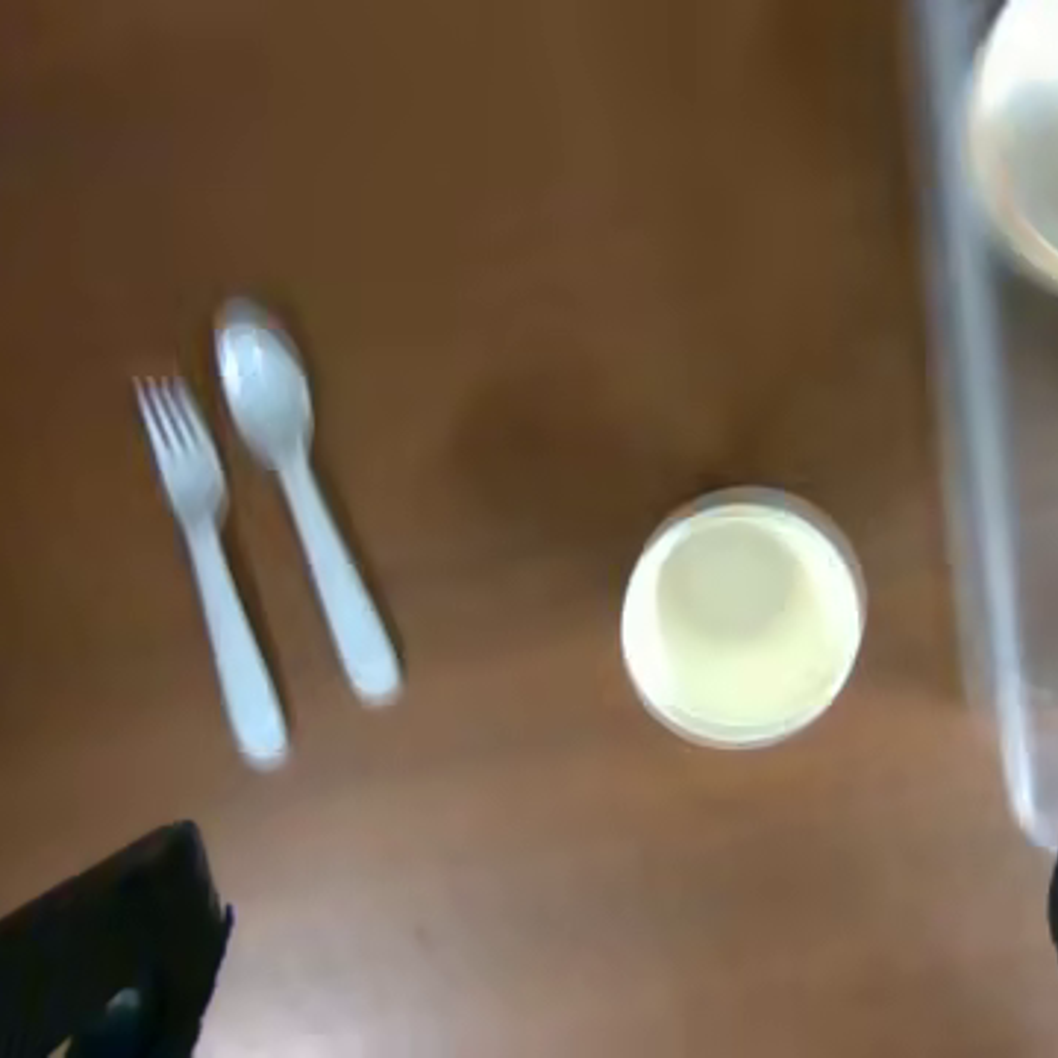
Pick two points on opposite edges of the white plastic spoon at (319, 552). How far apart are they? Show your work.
Physical span ≈ 17.4 cm
Endpoints: (238, 301), (368, 704)
Span in the image = sqrt((368 - 238)^2 + (704 - 301)^2) = 423 px
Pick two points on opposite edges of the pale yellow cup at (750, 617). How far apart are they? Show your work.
Physical span ≈ 7.9 cm
Endpoints: (621, 617), (865, 617)
Span in the image = 865 - 621 = 244 px
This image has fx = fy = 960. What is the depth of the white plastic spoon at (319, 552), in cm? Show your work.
Distance from the camera = focal length * physical span / span in the image = 960 * 17.4 / 423 = 39.5 cm
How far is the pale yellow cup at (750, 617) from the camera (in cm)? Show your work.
Distance from the camera = focal length * physical span / span in the image = 960 * 7.9 / 244 = 31.1 cm
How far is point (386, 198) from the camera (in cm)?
37.9
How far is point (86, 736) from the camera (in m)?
0.415
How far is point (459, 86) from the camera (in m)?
0.372
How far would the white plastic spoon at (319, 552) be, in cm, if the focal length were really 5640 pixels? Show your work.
Distance from the camera = focal length * physical span / span in the image = 5640 * 17.4 / 423 = 232.0 cm
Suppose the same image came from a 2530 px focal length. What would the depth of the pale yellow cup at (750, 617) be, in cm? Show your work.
Distance from the camera = focal length * physical span / span in the image = 2530 * 7.9 / 244 = 81.9 cm
